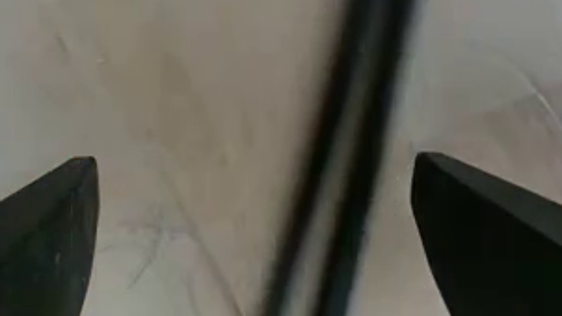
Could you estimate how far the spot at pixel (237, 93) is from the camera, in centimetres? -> approximately 11.5 centimetres
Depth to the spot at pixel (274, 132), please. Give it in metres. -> approximately 0.117 metres
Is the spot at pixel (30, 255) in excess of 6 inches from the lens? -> no
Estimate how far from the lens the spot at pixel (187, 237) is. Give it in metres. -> approximately 0.122 metres
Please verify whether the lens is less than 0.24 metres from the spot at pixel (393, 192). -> yes
